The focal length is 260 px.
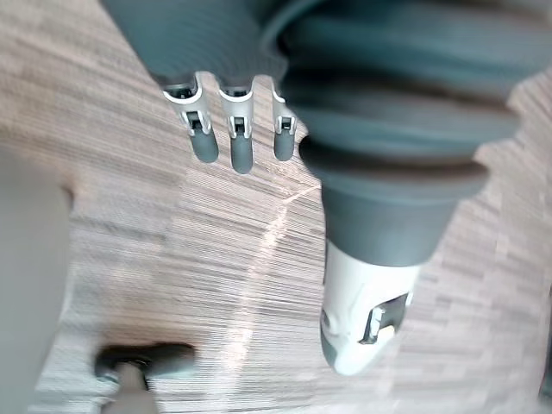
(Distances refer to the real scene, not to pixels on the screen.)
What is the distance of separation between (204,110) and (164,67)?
0.069 metres

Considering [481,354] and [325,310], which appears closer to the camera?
[325,310]

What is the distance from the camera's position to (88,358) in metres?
0.475

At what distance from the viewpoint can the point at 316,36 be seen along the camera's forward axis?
0.158ft

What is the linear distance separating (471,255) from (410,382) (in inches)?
21.73

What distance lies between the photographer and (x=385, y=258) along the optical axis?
6.5 cm

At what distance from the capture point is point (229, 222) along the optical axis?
0.591m

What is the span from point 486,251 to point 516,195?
0.380 metres

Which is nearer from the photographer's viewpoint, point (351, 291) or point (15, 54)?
point (351, 291)

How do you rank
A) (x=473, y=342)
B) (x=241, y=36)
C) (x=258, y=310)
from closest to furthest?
1. (x=241, y=36)
2. (x=258, y=310)
3. (x=473, y=342)

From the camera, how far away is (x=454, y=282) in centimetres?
100.5

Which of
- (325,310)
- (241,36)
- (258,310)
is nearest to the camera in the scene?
(241,36)

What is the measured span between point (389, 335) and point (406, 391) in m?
1.032

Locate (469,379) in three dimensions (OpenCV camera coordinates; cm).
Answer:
(75.3, 67.0, 105.3)

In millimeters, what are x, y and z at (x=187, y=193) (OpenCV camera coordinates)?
(-200, -41, 547)

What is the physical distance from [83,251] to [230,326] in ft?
1.084

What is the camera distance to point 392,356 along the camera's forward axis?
2.779 feet

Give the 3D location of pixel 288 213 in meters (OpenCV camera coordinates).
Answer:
(0.014, 0.000, 0.664)

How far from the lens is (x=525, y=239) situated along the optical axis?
1.307 meters

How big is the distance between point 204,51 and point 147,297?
0.555 metres

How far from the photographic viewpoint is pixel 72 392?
1.517ft

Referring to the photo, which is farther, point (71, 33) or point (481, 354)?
point (481, 354)

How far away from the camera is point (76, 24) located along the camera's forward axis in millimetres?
459
